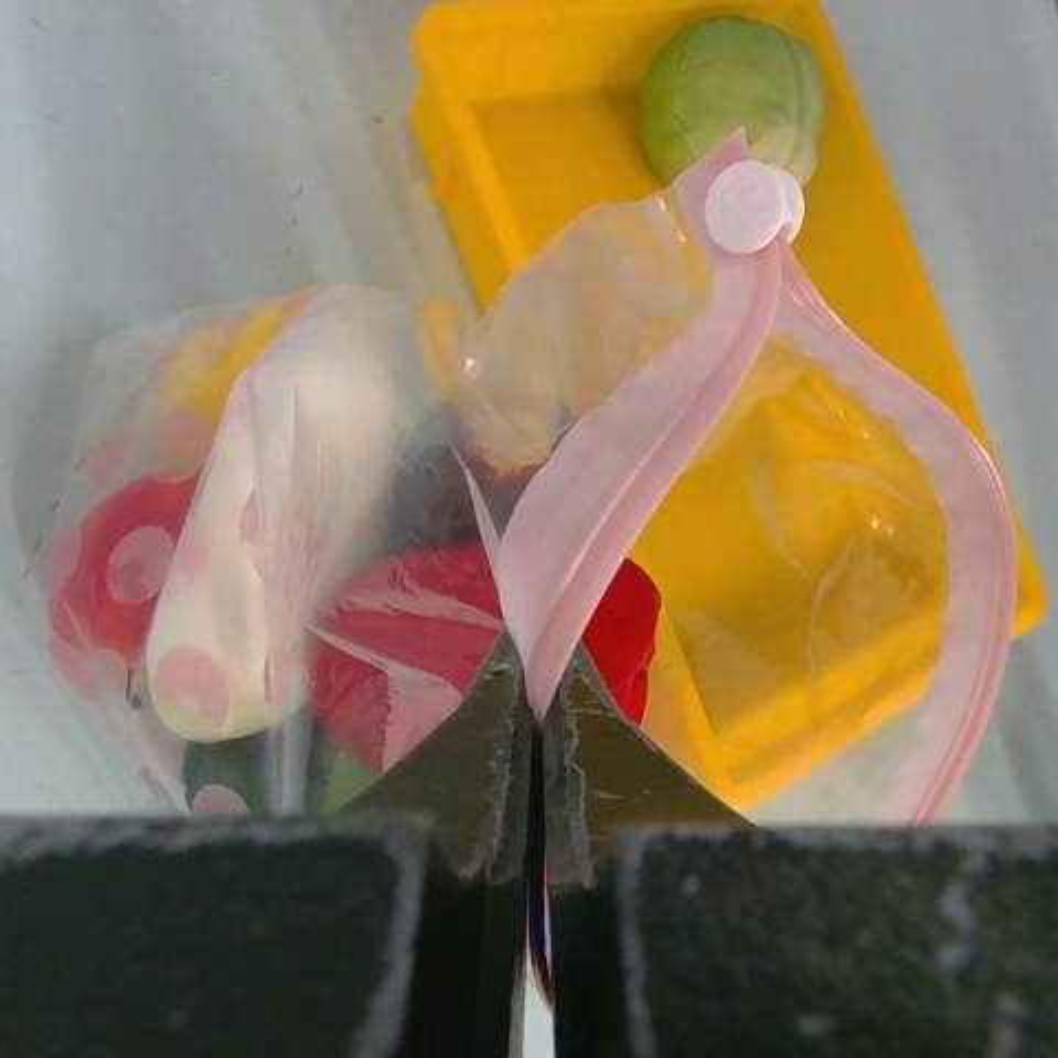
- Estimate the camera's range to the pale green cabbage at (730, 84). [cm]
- Close to 45.1cm.
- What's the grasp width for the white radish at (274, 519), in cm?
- Around 5.4cm across.
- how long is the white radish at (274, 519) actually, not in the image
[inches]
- It comes to about 5.6in.
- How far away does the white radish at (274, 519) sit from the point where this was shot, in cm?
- 26.4cm, roughly.
